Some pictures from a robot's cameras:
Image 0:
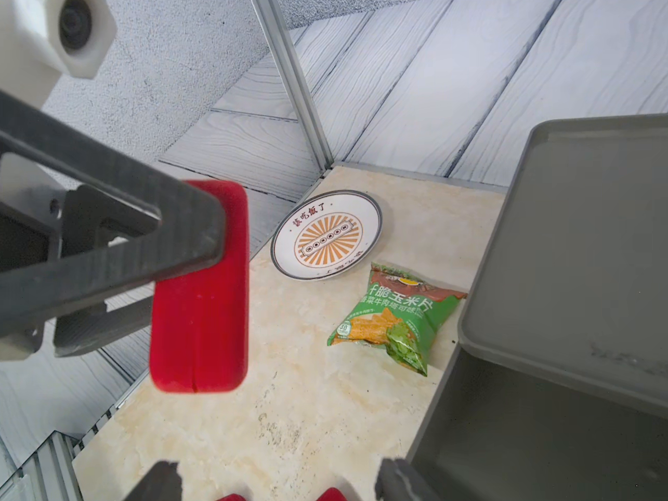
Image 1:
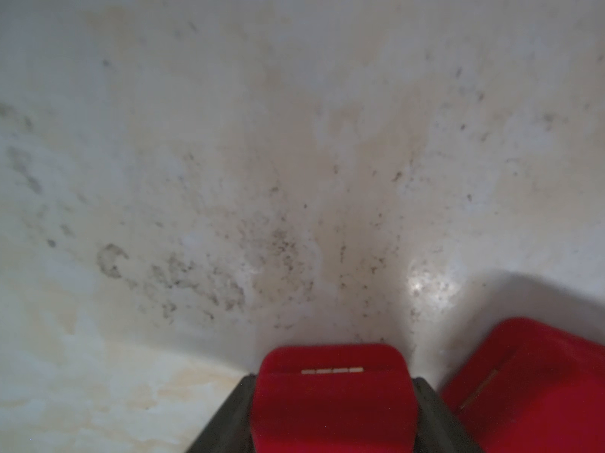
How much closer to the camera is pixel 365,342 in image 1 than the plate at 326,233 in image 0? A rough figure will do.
21 in.
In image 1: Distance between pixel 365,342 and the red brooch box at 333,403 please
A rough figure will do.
Roughly 1 in.
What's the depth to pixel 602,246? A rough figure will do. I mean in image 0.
Roughly 9 in.
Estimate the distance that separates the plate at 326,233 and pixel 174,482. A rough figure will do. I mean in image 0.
Roughly 21 in.
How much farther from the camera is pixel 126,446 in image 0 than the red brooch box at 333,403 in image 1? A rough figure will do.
16 in.
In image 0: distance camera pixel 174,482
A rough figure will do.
Roughly 3 in.
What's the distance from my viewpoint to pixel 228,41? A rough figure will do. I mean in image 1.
Roughly 2 in.
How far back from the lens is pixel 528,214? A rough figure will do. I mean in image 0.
Roughly 10 in.
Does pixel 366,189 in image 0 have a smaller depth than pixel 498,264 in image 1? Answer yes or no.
No.
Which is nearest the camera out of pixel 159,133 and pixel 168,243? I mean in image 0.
Pixel 168,243.
